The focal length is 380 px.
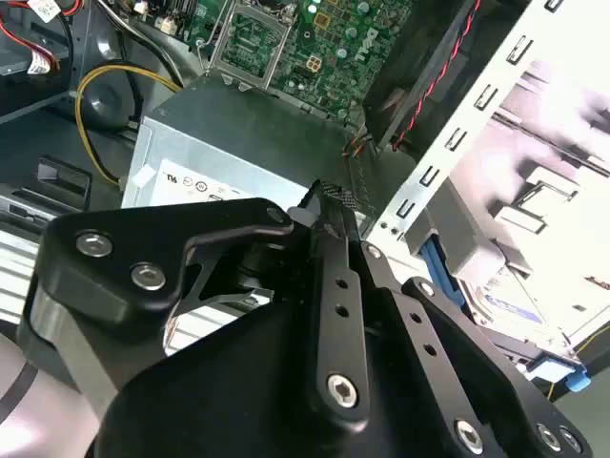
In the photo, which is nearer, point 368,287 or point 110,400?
point 110,400

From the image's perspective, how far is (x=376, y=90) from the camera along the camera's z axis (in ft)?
0.865

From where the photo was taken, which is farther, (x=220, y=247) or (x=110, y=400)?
(x=220, y=247)

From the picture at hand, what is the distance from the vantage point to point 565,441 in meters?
0.077

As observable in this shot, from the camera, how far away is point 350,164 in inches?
10.69

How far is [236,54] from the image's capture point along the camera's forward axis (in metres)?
0.308

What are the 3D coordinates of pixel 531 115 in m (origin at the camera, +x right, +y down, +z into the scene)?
(0.205, -0.100, 0.336)

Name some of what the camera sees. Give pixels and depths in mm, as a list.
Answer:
- disk (519, 309): 317 mm

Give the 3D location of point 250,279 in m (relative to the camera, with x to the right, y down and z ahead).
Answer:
(-0.015, 0.015, 0.109)

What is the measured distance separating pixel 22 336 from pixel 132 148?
30.6cm

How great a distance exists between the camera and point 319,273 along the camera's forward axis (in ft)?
0.310

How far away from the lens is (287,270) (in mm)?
114

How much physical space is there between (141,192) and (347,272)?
0.541 ft

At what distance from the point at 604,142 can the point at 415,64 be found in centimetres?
26.3

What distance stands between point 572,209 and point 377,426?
0.425 m

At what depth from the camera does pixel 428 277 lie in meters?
0.447

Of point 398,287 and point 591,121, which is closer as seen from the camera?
point 398,287

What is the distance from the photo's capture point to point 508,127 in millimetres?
336
